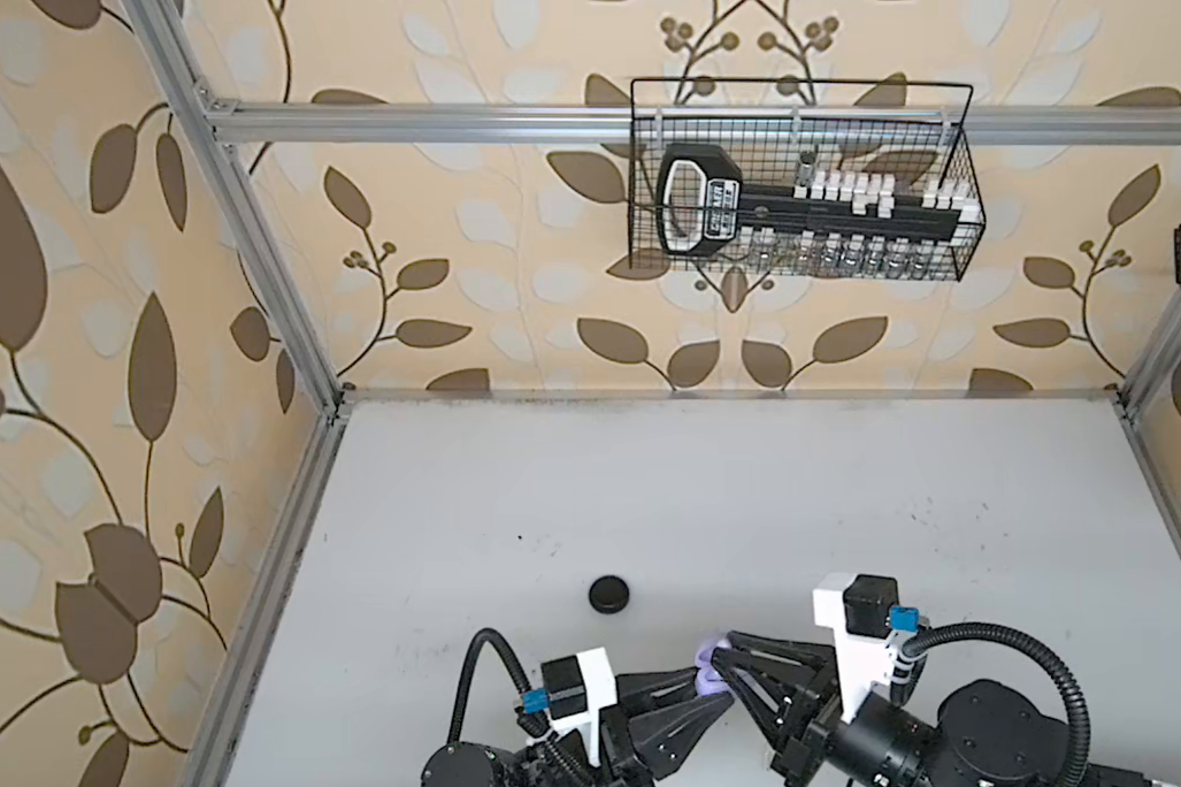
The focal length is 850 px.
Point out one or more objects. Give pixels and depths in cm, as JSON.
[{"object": "black round earbud case", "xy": [608, 594], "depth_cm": 101.0}, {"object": "black tool in basket", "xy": [703, 206], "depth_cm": 85.2}]
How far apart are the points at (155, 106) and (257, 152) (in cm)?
11.3
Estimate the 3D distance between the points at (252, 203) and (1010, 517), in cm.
101.8
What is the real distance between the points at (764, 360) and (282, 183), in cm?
65.5
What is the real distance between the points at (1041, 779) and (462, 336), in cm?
95.6
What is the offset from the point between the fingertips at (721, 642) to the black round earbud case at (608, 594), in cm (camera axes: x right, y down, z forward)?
-11.4, 1.8, 40.1
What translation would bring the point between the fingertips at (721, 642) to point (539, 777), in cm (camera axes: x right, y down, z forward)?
-13.1, 9.6, -0.2
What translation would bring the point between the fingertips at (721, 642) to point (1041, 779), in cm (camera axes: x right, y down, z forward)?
16.4, 4.5, -15.4
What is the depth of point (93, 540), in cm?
78.9
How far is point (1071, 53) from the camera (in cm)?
89.0
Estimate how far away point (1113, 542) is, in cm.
106.6
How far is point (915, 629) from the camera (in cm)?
51.4
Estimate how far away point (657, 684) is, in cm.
63.5
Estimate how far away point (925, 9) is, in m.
0.855
